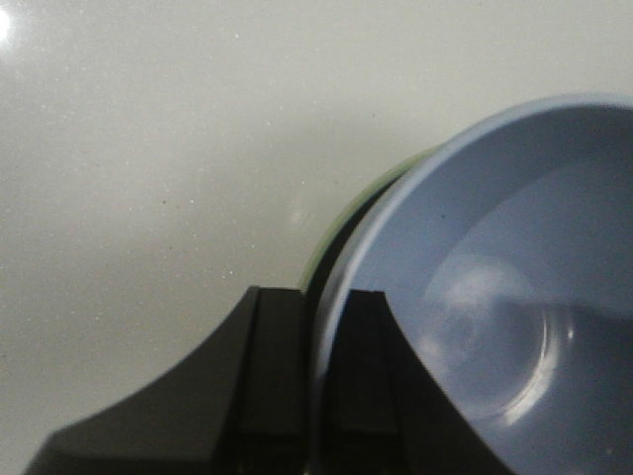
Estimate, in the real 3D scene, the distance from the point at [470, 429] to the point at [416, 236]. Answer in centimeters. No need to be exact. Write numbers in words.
Eight centimetres.
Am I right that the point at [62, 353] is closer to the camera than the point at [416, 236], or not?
No.
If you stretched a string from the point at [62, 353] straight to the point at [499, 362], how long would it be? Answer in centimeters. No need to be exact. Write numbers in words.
Sixteen centimetres.
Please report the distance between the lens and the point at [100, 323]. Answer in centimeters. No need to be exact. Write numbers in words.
Eighteen centimetres.
